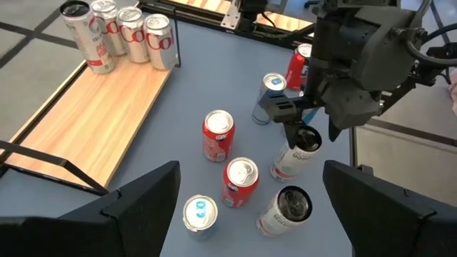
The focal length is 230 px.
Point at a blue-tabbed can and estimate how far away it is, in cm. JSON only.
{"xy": [273, 83], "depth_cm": 50.6}
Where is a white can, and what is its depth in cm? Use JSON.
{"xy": [286, 214], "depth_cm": 34.1}
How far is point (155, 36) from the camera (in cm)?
52.4
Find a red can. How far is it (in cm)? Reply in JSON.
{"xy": [240, 175], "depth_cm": 39.4}
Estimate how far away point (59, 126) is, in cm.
49.4
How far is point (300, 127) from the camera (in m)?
0.426
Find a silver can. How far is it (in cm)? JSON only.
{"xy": [80, 21], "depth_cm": 45.6}
